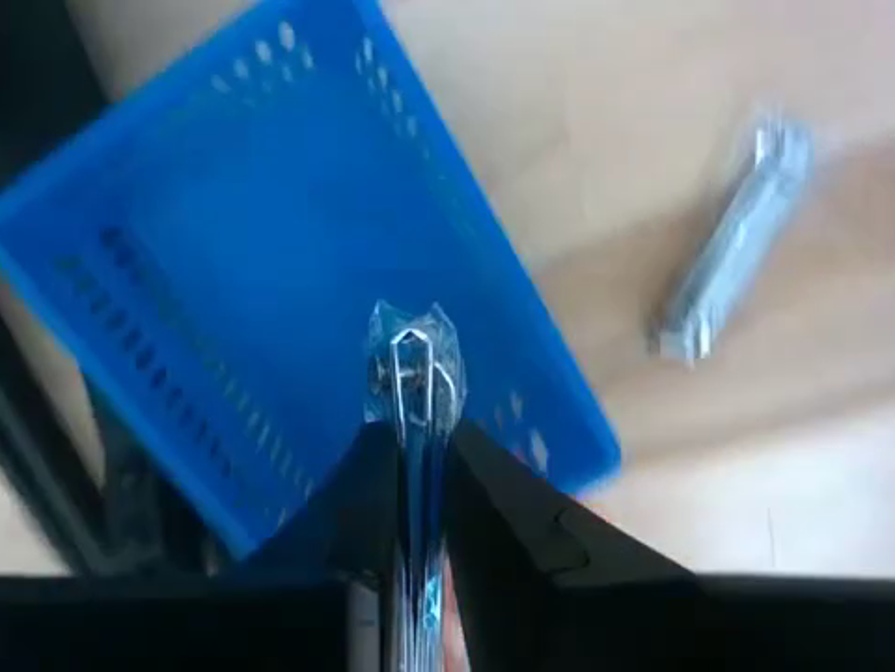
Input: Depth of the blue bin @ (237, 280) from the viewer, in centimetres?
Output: 21.1cm
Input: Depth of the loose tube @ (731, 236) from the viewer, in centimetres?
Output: 20.6cm
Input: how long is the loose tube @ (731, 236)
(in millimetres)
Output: 88mm
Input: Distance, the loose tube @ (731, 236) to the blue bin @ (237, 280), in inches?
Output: 6.8in
